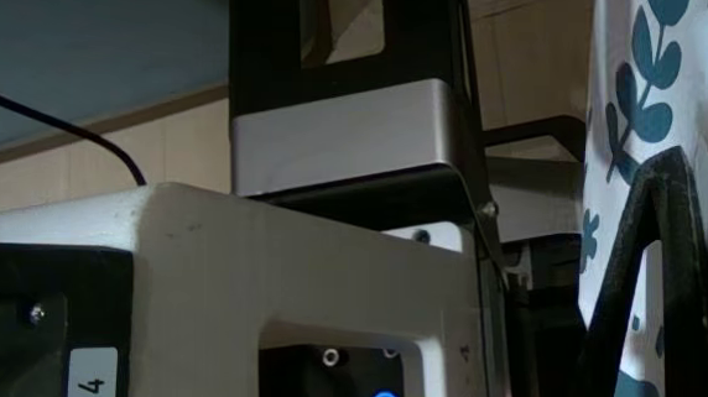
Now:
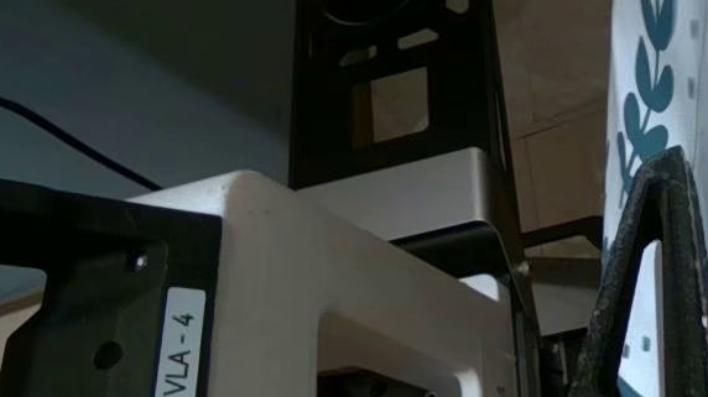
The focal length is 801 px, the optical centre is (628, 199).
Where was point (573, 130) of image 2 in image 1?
[543, 11]
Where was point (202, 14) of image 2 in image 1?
out of view
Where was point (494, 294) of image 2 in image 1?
[457, 246]
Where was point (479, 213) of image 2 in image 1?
[440, 154]
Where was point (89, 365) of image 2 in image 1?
out of view
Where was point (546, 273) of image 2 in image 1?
[510, 177]
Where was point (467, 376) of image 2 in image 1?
[428, 343]
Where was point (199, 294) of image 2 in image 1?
[110, 353]
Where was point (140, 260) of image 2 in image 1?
[35, 309]
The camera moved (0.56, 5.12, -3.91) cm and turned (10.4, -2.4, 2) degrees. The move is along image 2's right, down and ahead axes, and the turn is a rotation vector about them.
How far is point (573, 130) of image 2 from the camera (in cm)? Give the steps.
Same point in image 1: (543, 11)
Lens distortion: small
With the camera's turn undone = (543, 11) rotated by (-10.4, 2.4, -2) degrees = (575, 162)
Shift in y = 162 - 130 = 32 px
Pixels from centre = 162 - 199 = -37 px
Depth = (focal length * move down - pixels from centre * move ahead) / shift = (801 * 5.12 - (-37) * (-3.91)) / 32 = (4101.12 - 144.67) / 32 = 3956.45 / 32 = 123.6 cm
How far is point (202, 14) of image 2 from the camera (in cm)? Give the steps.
Same point in image 1: out of view, so can't triangulate
Depth ~ 99.8 cm
